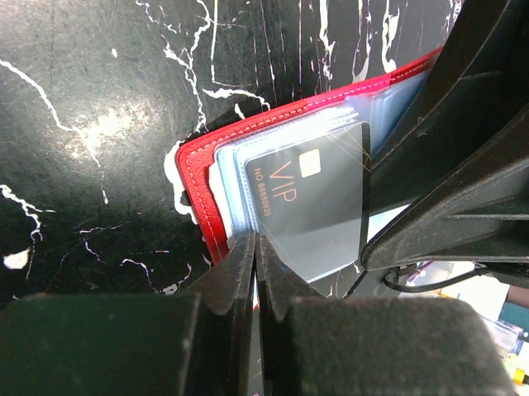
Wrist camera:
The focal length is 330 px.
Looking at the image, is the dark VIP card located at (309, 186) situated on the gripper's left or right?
right
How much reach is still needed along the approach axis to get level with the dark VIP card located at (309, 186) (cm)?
~1.3 cm
